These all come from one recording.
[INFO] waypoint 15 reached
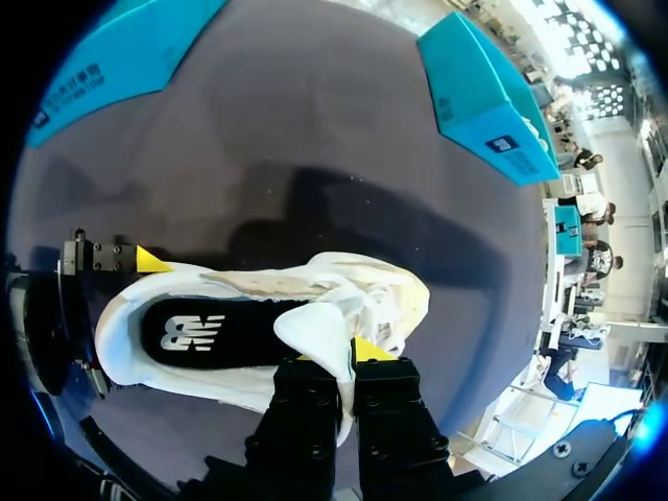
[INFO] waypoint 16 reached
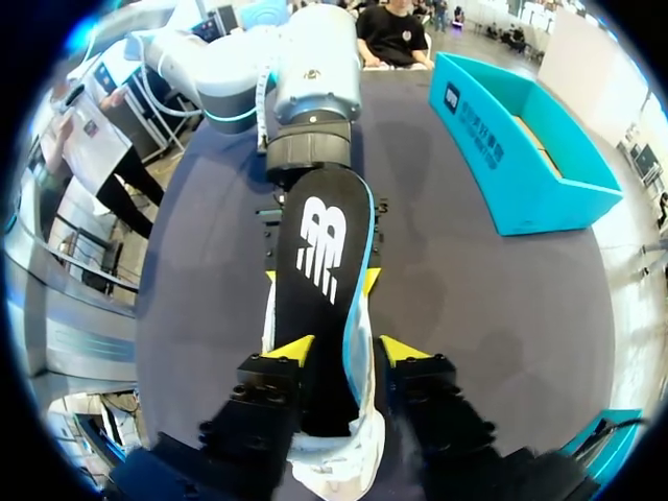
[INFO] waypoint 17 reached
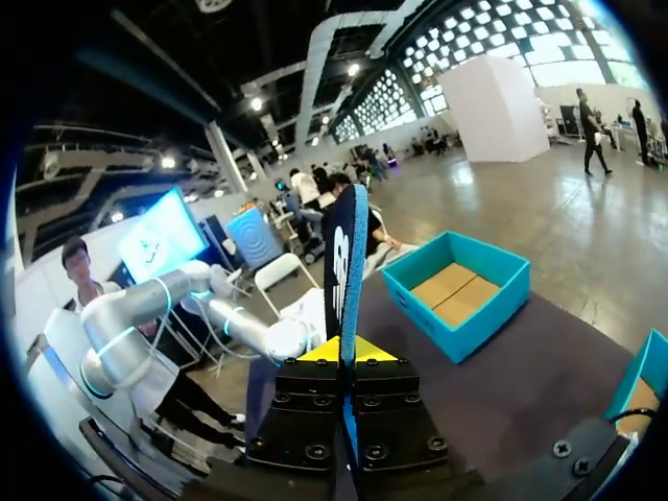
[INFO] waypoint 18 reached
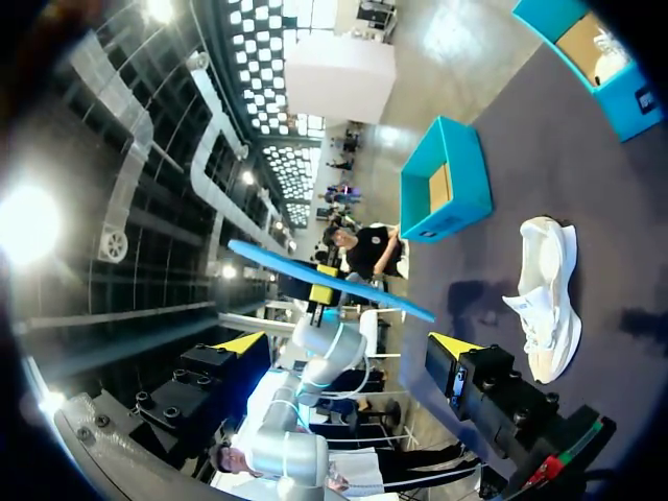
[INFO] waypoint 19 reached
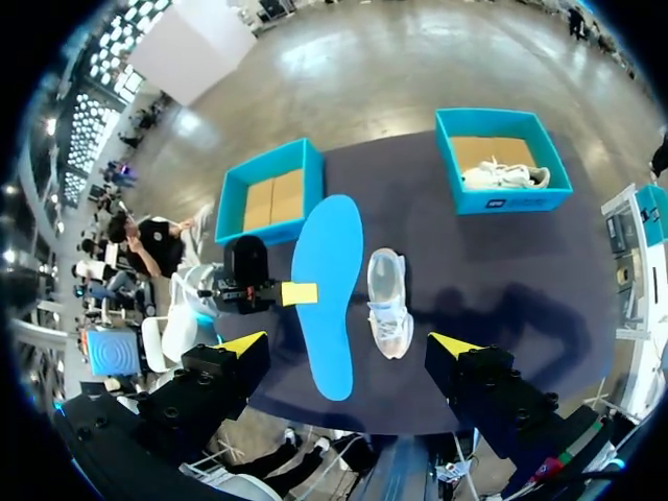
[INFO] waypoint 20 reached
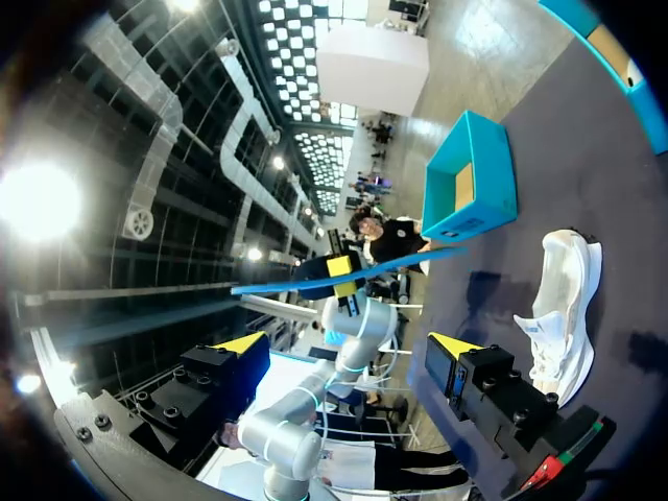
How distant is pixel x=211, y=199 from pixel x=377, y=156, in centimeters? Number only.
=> 557
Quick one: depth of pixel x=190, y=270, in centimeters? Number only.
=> 450
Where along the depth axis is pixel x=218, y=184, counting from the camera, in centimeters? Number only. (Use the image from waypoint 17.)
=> 610
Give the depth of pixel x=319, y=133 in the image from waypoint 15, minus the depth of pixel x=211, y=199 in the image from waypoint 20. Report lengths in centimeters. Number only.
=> -455
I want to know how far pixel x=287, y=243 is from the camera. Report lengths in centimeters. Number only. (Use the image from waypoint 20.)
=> 819
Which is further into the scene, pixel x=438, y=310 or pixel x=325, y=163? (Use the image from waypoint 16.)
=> pixel x=438, y=310
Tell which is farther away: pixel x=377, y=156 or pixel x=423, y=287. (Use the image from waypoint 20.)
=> pixel x=377, y=156
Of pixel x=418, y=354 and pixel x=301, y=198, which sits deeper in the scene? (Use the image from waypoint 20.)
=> pixel x=301, y=198
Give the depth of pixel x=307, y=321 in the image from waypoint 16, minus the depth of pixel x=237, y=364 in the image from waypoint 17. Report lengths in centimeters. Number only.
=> -187
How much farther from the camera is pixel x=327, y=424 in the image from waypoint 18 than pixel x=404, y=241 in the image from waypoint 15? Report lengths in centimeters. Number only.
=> 221
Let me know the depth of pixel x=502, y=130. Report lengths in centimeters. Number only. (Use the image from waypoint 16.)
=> 20
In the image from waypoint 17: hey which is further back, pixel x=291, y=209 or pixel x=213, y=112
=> pixel x=213, y=112
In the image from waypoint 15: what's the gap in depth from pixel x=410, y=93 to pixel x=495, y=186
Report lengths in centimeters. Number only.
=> 10
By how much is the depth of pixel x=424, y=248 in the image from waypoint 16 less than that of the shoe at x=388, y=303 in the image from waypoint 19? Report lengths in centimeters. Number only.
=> 16
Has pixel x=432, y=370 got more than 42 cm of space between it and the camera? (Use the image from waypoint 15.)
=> Nope
